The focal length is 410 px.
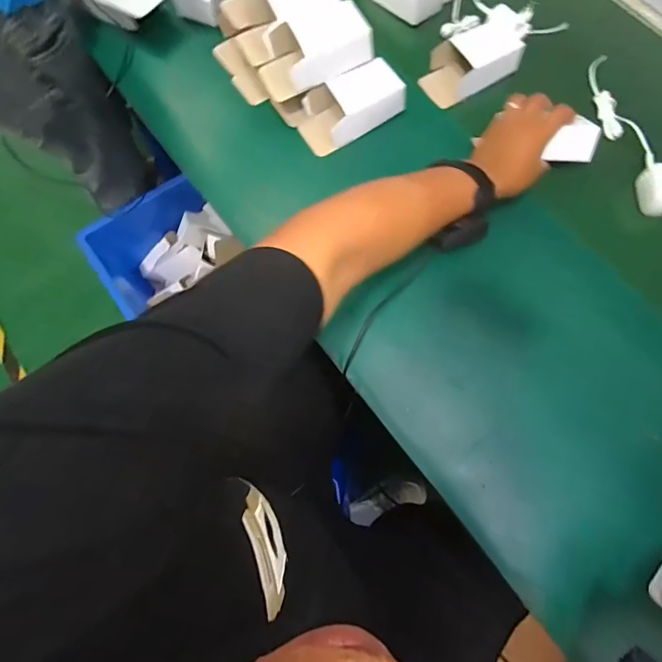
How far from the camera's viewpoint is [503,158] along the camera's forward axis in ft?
1.448

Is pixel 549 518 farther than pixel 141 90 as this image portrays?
No

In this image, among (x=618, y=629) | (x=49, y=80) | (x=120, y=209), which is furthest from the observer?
(x=120, y=209)

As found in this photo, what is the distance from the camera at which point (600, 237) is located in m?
0.549

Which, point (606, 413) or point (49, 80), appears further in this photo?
point (49, 80)

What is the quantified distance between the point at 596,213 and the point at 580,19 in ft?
1.700

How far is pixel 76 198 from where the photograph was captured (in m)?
1.258

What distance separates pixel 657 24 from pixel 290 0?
66.5 cm

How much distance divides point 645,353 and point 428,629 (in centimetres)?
46.8

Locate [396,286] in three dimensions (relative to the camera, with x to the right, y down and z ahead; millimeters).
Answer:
(83, -58, 492)

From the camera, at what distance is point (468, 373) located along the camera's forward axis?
50.1 cm

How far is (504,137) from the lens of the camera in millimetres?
448

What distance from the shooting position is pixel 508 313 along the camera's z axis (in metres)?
0.479

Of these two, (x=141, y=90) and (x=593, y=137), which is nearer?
(x=593, y=137)

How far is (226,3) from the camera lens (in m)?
0.546

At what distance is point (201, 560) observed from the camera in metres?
0.207

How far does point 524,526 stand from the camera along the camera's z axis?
44.1cm

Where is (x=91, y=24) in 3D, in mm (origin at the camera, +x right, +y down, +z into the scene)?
(-371, -485, 621)

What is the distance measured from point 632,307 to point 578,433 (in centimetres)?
15.8

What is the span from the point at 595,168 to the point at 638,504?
1.439ft

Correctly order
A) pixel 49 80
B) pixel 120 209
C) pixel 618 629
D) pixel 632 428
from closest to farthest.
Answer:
pixel 618 629, pixel 632 428, pixel 49 80, pixel 120 209

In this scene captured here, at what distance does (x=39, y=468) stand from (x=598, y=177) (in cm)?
67.7

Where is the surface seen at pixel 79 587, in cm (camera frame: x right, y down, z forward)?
(-8.8, 9.0, 16.5)
